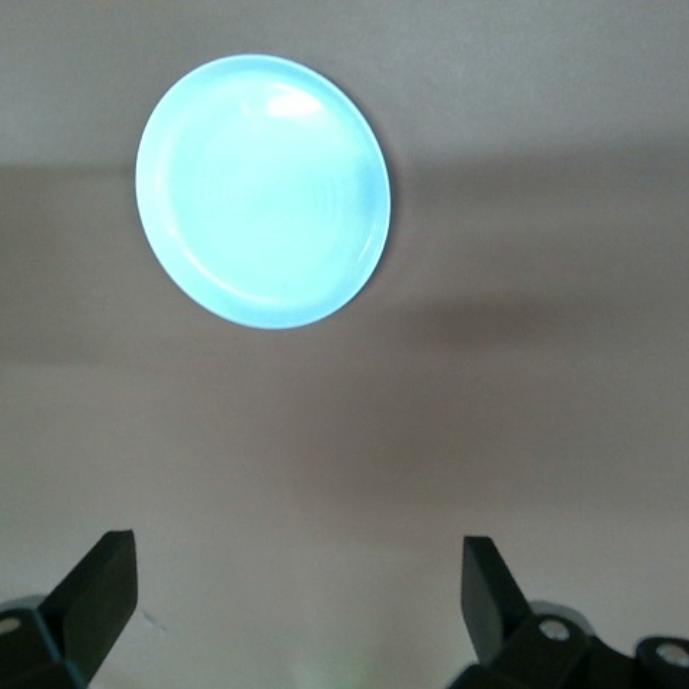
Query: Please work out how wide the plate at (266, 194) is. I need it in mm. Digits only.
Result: 183
